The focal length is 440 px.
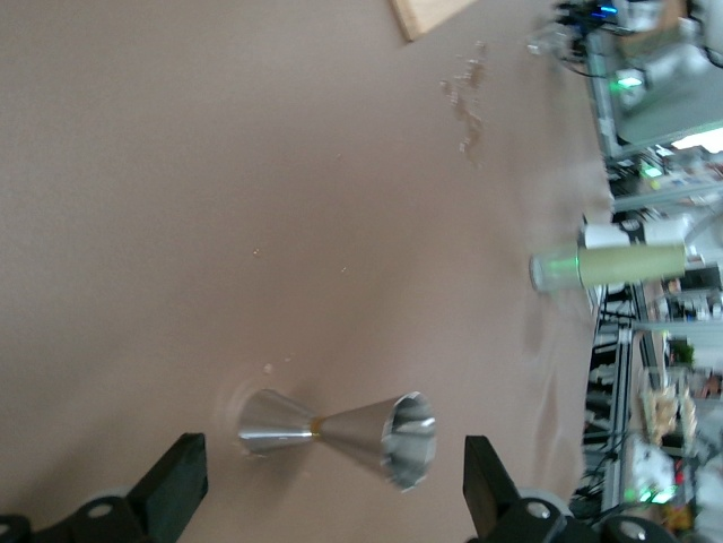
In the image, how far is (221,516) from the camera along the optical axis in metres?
0.262

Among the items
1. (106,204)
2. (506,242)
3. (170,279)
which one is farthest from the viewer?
(506,242)

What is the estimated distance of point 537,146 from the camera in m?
0.923

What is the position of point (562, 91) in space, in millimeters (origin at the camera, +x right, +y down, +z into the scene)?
(548, -514, 1208)

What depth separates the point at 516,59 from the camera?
0.868 metres

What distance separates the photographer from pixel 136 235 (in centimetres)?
23.7

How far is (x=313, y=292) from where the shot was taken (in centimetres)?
34.3

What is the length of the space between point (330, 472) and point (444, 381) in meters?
0.201

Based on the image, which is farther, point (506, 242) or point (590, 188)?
point (590, 188)

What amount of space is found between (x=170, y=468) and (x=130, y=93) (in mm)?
210

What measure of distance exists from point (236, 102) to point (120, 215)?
0.389 ft

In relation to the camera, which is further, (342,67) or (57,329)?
(342,67)

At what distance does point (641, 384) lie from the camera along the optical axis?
1.891 meters

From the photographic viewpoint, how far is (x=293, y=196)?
33.5cm

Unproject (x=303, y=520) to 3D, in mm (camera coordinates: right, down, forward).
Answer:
(-44, 175, 312)

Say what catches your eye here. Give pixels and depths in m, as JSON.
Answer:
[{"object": "metal jigger", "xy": [339, 436], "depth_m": 0.263}]

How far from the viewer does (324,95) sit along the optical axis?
1.237ft

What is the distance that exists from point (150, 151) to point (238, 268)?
0.087 metres
